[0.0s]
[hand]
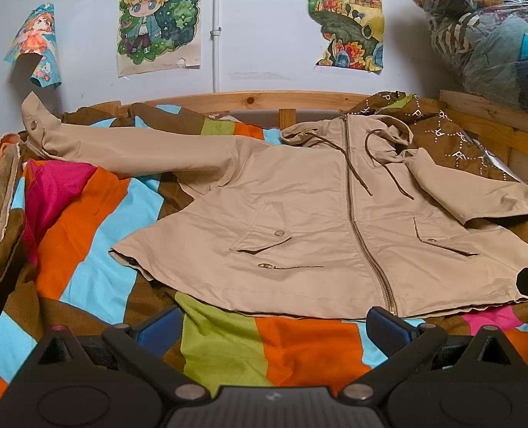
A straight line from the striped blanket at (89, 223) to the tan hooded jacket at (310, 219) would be 0.335 metres long.
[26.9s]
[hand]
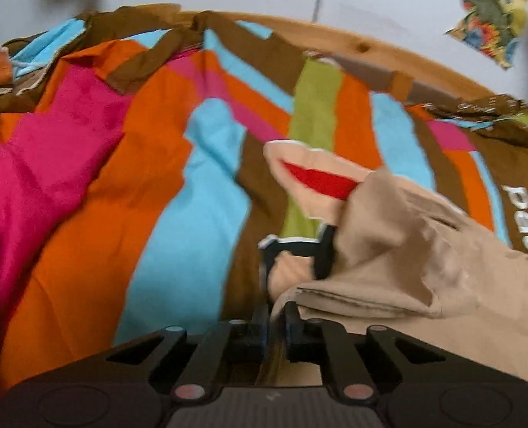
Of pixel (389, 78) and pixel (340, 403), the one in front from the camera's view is pixel (340, 403).
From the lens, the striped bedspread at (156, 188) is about 0.183 metres away.
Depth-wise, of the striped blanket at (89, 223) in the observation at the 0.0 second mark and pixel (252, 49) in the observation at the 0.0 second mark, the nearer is the striped blanket at (89, 223) in the observation at the 0.0 second mark.
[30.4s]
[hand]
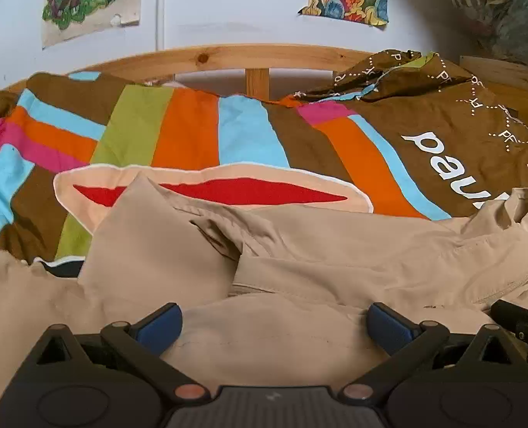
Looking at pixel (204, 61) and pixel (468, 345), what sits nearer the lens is pixel (468, 345).
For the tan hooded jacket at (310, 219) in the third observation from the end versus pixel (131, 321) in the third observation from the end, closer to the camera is pixel (131, 321) in the third observation from the end.
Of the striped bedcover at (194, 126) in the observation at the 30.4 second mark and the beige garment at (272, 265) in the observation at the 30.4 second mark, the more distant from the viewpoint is the striped bedcover.
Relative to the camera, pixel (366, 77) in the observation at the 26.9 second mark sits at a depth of 0.525 metres.
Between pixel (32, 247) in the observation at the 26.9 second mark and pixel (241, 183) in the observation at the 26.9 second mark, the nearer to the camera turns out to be pixel (32, 247) in the observation at the 26.9 second mark.
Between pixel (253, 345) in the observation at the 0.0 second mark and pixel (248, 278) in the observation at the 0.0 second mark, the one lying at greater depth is pixel (248, 278) in the observation at the 0.0 second mark.
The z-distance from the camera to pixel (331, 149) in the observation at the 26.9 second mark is 0.388 metres.
